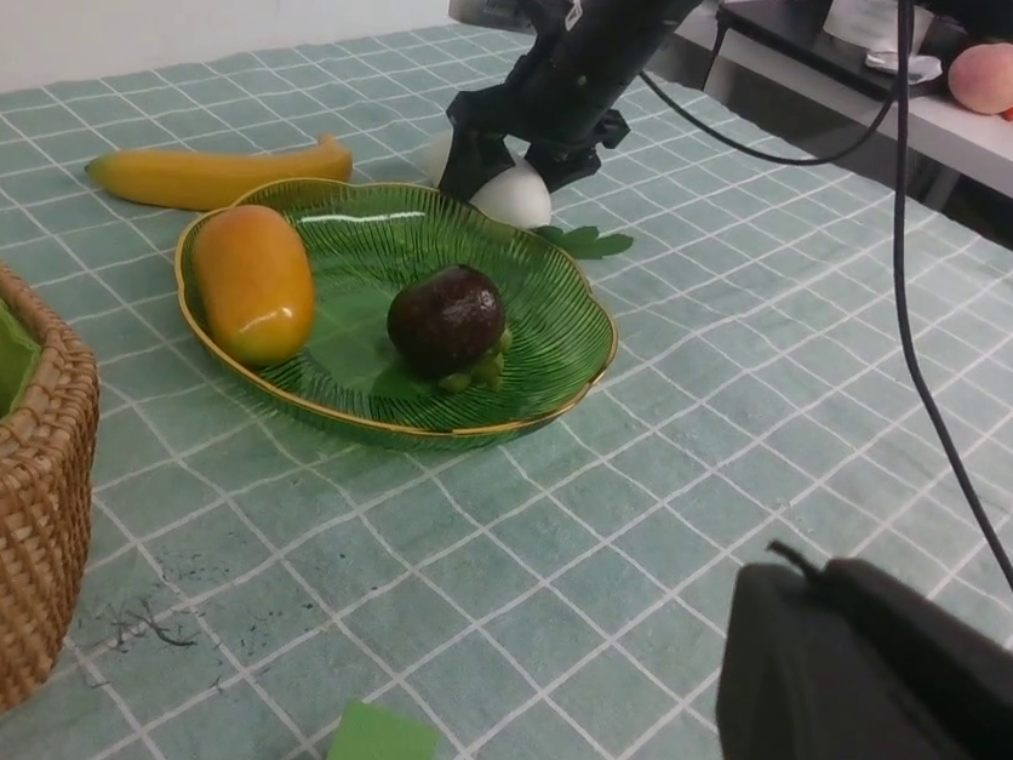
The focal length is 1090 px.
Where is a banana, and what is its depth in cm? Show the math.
Location: (164, 178)
Endpoints: (99, 185), (352, 166)
Size in pixels = √((352 − 99)² + (185 − 166)²) = 254 px
Actual size ≈ 17.2 cm
Depth = focal length × actual size ÷ size in pixels = 1090 × 17.2 ÷ 254 = 73.8 cm
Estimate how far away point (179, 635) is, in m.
0.462
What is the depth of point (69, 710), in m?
0.422
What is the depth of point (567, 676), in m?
0.487
